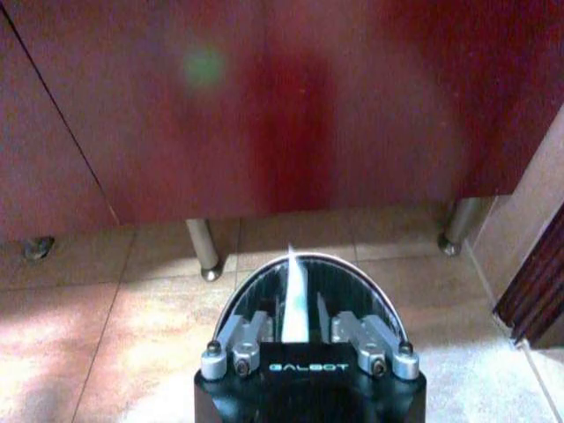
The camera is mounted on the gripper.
Of the point at [545, 218] and the point at [85, 273], the more distant from the viewpoint is the point at [85, 273].
Comparing the point at [330, 185] with the point at [480, 211], the nearer to the camera is the point at [330, 185].
The actual distance between the point at [85, 273] and the point at [480, 211] is close to 99 centimeters.
Of the pair the point at [378, 201] and the point at [228, 253], the one farther out is the point at [228, 253].
The distance from the point at [545, 218] to the point at [271, 179] is 49 centimeters.
The range from the camera to the point at [271, 179] is 50 centimeters.
From the point at [330, 185] to the point at [228, 253] it is 35 centimeters.
